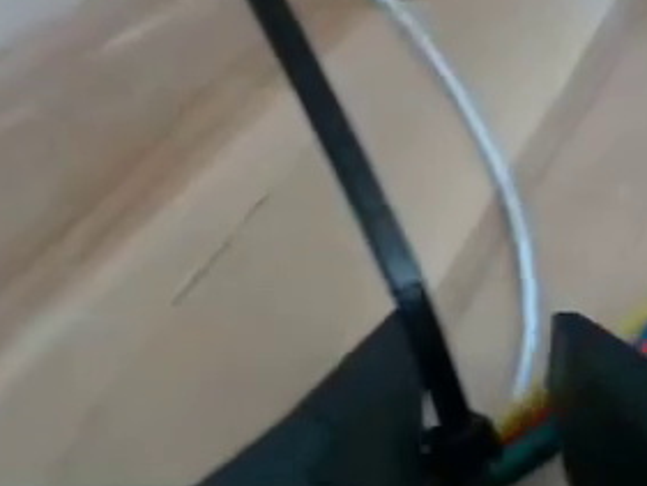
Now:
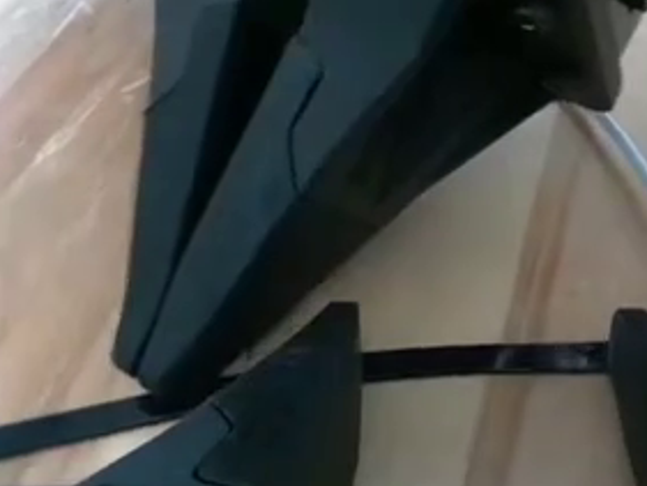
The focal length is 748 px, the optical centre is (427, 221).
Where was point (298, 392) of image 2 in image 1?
on the gripper
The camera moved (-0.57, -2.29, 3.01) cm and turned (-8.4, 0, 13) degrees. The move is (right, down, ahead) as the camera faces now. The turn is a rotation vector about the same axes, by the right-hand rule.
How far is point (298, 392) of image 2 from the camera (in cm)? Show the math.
Match in image 1: it moves with the camera, so can't triangulate
Depth: about 7.6 cm
